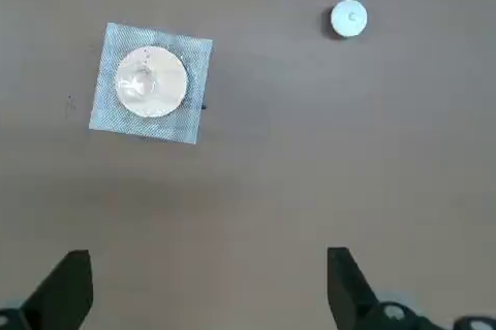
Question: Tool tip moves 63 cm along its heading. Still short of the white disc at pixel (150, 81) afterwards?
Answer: no

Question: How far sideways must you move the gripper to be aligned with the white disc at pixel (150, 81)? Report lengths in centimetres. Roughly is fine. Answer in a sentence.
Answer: Seen from the wrist camera, the white disc at pixel (150, 81) is offset from the fingertips by 9 cm to the left.

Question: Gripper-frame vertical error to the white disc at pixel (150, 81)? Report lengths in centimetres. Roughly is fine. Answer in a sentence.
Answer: The up/down offset of the white disc at pixel (150, 81) from the tool axis, in the gripper's own frame, is 5 cm up.

